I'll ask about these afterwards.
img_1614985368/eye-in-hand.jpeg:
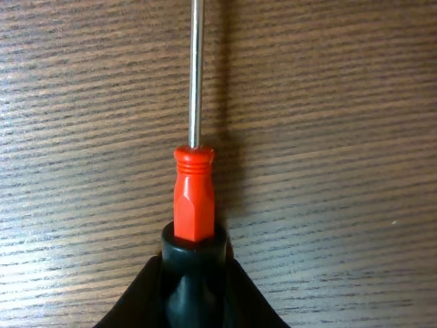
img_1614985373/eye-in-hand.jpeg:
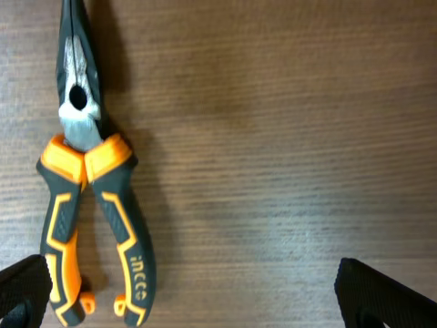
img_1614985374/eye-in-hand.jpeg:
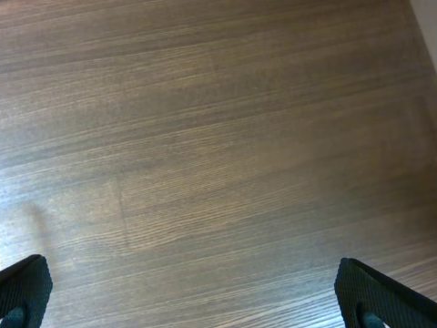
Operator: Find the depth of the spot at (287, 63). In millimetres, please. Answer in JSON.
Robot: {"estimate_mm": 432}
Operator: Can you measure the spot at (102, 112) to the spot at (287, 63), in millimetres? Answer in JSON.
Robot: {"estimate_mm": 270}
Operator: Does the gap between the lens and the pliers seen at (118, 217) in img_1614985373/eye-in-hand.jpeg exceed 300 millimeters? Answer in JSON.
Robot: {"estimate": false}
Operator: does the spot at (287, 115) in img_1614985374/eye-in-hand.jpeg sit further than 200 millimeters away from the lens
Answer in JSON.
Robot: {"estimate": true}
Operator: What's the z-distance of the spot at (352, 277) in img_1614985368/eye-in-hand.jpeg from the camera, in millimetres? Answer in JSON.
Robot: {"estimate_mm": 104}
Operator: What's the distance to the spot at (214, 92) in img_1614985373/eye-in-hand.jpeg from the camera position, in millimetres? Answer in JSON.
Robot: {"estimate_mm": 134}
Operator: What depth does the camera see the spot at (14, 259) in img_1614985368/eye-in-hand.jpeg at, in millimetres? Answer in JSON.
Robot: {"estimate_mm": 90}
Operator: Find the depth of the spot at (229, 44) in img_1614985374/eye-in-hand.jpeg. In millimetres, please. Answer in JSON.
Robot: {"estimate_mm": 424}
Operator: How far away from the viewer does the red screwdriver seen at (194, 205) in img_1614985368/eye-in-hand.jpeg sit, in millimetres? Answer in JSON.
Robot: {"estimate_mm": 76}
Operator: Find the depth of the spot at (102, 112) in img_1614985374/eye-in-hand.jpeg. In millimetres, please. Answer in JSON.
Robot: {"estimate_mm": 390}
